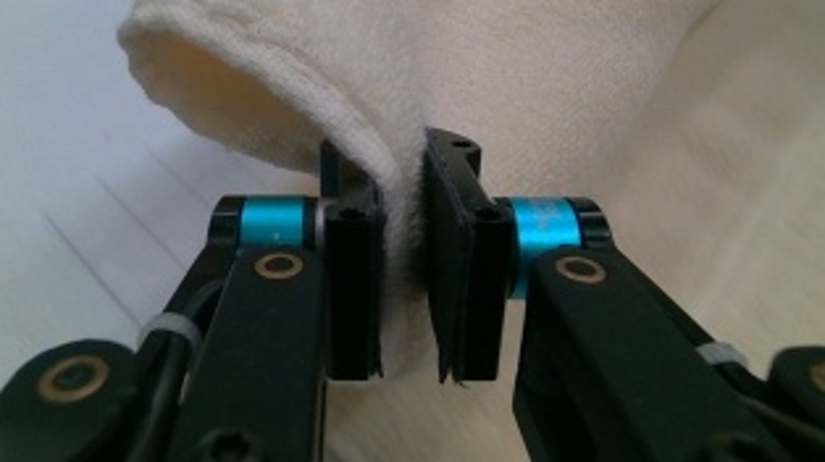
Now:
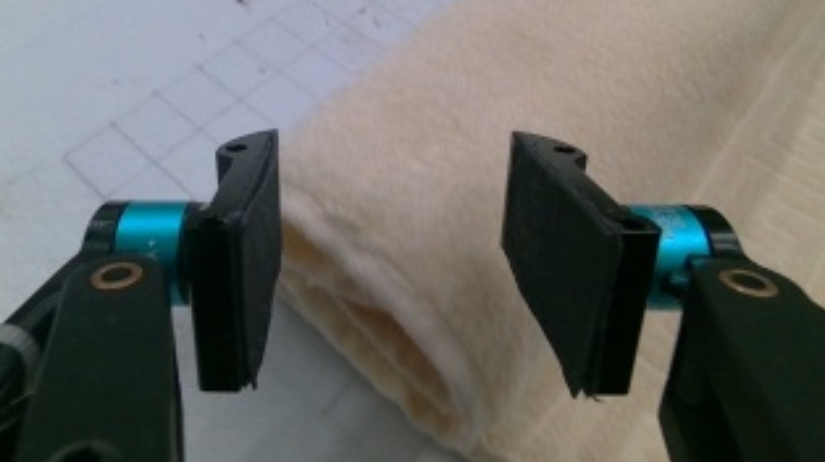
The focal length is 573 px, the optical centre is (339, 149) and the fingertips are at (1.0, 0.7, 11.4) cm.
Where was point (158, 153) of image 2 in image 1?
[143, 211]
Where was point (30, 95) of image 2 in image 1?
[14, 145]
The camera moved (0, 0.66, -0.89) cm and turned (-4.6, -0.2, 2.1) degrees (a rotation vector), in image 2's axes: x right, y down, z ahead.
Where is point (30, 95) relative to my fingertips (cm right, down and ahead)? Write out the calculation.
In image 1: (14, 145)
Lens distortion: small
Corrected for the turn = (14, 145) rotated by (4.6, 0.2, -2.1) degrees = (15, 111)
Shift in y = 111 - 95 = 16 px
Pixels from centre = 111 - 149 = -38 px
Depth = (focal length * move down - pixels from centre * move ahead) / shift = (573 * 0.66 - (-38) * (-0.89)) / 16 = (378.18 - 33.82) / 16 = 344.36 / 16 = 21.5 cm
Right of the camera = (x - centre x) * depth / focal length = (30 - 339) * 21.5 / 573 = -11.6 cm
Down from the camera = (y - centre y) * depth / focal length = (95 - 149) * 21.5 / 573 = -2.0 cm
From the fingertips = (right, down, depth) - fingertips = (-11.6, -2.0, 21.5) - (1.0, 0.7, 11.4) = (-12.6, -2.7, 10.1) cm
Between the fingers? no
